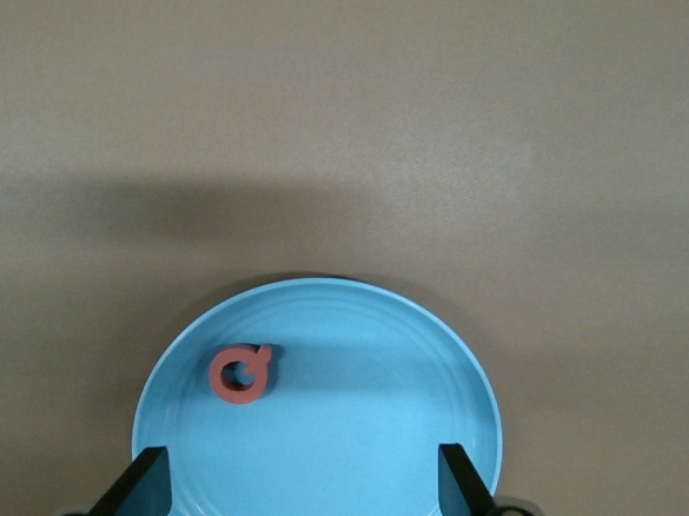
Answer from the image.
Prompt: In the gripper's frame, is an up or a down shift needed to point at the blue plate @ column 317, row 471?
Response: Down.

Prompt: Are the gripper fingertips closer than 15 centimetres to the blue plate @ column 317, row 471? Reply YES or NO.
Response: YES.

